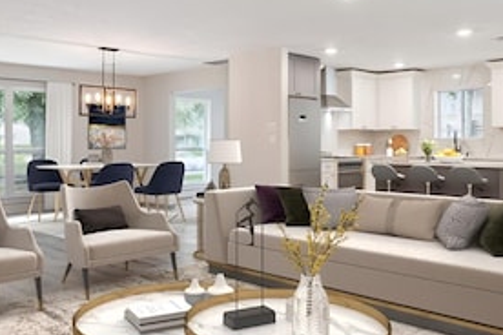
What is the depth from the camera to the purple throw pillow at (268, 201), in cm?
489.8
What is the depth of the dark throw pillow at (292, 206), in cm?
469.1
